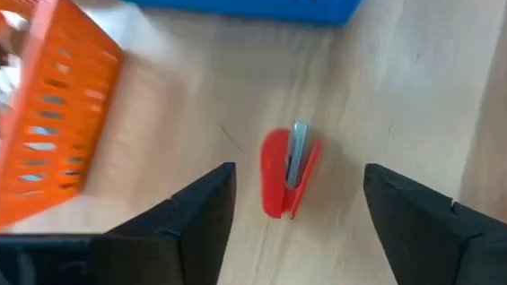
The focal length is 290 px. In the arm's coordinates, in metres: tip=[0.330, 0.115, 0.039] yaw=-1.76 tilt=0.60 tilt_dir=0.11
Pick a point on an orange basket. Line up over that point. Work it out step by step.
Orange basket: at (51, 125)
Spot straight below the gripper: (310, 185)
Gap right in the picture ≈ -0.111 m
Gap up in the picture ≈ 0.026 m
Picture right, in the arm's axes = (cos(yaw), sin(yaw)) = (cos(-1.76), sin(-1.76)) = (-0.188, -0.982)
Picture up, in the arm's axes = (-sin(yaw), cos(yaw)) = (0.982, -0.188)
Move = gap right × picture right + gap up × picture up = -0.111 × (-0.188, -0.982) + 0.026 × (0.982, -0.188) = (0.046, 0.104) m
New position = tip + move = (0.330, 0.115) + (0.046, 0.104) = (0.376, 0.219) m
Length of the move = √(0.046² + 0.104²) = 0.114 m
Lined up already (within 0.02 m)? 0.114 ≥ 0.02, so no
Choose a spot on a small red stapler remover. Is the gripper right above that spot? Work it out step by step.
Small red stapler remover: at (288, 159)
Spot straight below the gripper: (310, 185)
Gap right in the picture ≈ -0.010 m
Gap up in the picture ≈ 0.012 m
Picture right, in the arm's axes = (cos(yaw), sin(yaw)) = (cos(-1.76), sin(-1.76)) = (-0.188, -0.982)
Picture up, in the arm's axes = (-sin(yaw), cos(yaw)) = (0.982, -0.188)
Move = gap right × picture right + gap up × picture up = -0.010 × (-0.188, -0.982) + 0.012 × (0.982, -0.188) = (0.014, 0.008) m
New position = tip + move = (0.330, 0.115) + (0.014, 0.008) = (0.344, 0.123) m
Length of the move = √(0.014² + 0.008²) = 0.016 m
Lined up (within 0.02 m)? 0.016 < 0.02, so yes
